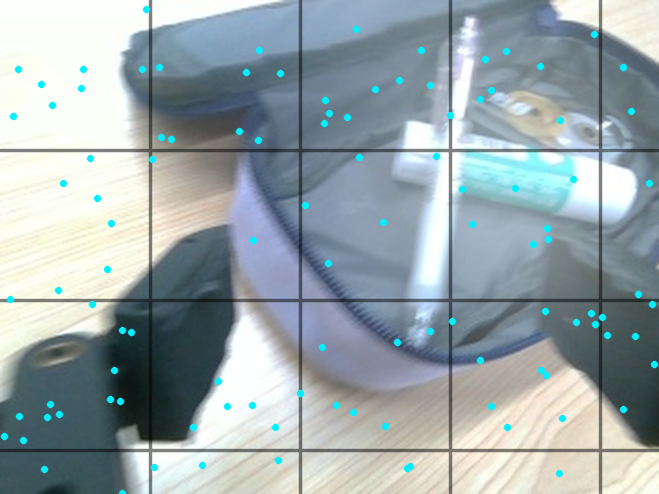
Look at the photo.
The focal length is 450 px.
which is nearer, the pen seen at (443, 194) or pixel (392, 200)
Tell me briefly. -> the pen seen at (443, 194)
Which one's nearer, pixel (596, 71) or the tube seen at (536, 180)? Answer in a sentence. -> The tube seen at (536, 180) is nearer.
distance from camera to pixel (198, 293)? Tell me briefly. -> Somewhere near 77 mm.
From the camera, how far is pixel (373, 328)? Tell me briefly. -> Approximately 120 mm.
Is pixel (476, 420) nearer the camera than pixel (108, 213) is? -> yes
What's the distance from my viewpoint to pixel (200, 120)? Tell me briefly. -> 211 mm.
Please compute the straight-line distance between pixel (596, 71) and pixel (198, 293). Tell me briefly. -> Looks like 248 mm.
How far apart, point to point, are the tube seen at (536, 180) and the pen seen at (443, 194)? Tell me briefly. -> Straight line: 50 mm.
